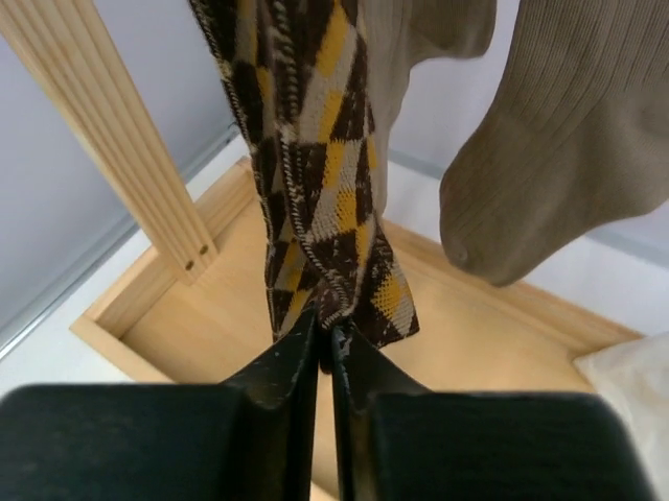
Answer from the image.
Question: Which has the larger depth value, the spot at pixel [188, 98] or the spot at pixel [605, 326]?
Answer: the spot at pixel [188, 98]

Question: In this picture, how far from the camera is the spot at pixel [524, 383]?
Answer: ~344 millimetres

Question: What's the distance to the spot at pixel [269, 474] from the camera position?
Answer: ~50 millimetres

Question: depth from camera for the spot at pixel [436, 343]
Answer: ~367 millimetres

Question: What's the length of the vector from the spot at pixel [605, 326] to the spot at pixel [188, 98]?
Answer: ~530 millimetres

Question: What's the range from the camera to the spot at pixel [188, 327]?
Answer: ~388 millimetres

